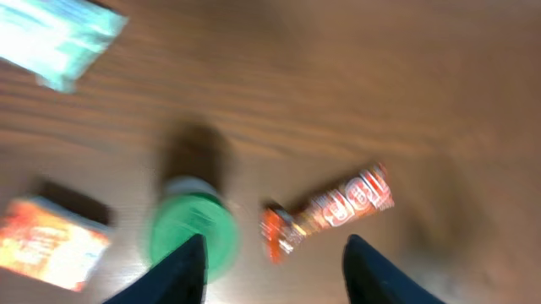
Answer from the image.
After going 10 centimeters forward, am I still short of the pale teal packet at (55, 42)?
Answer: yes
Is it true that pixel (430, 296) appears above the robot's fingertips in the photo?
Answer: no
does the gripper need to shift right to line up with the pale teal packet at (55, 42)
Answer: no
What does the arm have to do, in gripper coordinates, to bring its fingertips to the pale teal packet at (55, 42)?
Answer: left 18.2 centimeters / up 5.5 centimeters / forward 17.4 centimeters
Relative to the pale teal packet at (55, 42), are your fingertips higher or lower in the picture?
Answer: lower
